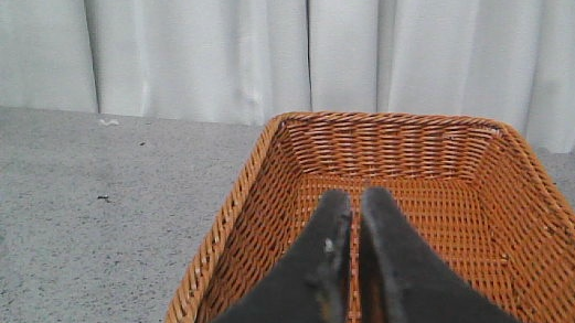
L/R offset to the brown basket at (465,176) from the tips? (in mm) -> Right 116 mm.
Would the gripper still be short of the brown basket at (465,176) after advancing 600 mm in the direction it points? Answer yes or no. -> No.
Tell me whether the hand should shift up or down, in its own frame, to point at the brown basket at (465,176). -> Down.
